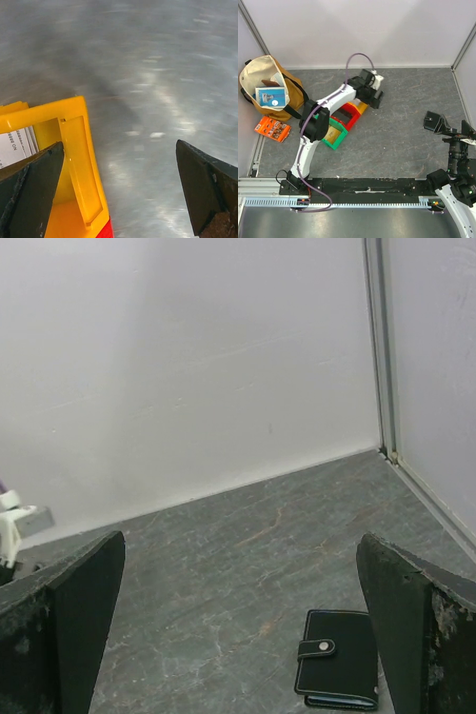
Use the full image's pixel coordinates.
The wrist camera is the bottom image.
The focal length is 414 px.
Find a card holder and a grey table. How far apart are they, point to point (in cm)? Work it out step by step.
Card holder: pixel (339, 659), depth ≈ 42.2 cm
Grey table: pixel (226, 523), depth ≈ 70.2 cm
Difference in the image plane ≈ 17.6 cm
Depth difference = 70.2 − 42.2 = 28.0 cm
Distance = √(difference in the image plane² + depth difference²) = √(17.6² + 28.0²) = 33.1 cm
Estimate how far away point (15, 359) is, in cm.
65.7
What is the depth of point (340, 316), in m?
0.680
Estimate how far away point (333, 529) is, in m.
0.617
